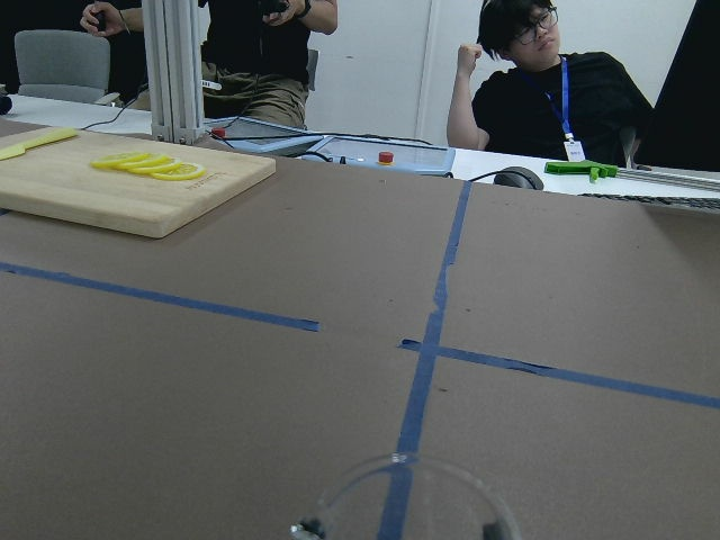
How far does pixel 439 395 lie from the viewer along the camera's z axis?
283 mm

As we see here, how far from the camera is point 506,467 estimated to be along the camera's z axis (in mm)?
240

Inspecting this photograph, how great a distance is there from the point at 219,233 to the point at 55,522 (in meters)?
0.29

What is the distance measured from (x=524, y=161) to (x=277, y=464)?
1.16 metres

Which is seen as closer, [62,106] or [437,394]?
[437,394]

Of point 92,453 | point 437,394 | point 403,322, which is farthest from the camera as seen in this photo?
point 403,322

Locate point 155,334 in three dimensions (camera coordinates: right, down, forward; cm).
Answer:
(-12.5, 4.0, 31.5)

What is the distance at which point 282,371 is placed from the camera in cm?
29.1

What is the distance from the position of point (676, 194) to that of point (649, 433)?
976mm

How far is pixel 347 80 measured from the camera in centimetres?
250.7

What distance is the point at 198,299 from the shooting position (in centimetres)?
35.6

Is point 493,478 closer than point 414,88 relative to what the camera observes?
Yes

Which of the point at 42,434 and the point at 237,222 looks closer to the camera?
the point at 42,434

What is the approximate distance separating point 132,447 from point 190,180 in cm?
34.9

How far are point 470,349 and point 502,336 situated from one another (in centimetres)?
2.9

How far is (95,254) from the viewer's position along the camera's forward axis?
0.41m

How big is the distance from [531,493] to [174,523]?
149 millimetres

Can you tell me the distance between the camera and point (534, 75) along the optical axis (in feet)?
5.20

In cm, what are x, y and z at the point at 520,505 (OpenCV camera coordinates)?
(6.8, 10.1, 22.1)

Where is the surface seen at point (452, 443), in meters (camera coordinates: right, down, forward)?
(0.044, 0.085, 0.251)

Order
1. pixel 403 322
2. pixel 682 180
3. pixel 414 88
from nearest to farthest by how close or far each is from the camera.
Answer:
pixel 403 322 < pixel 682 180 < pixel 414 88

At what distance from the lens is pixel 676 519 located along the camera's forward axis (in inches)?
8.65

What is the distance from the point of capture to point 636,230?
0.55 metres
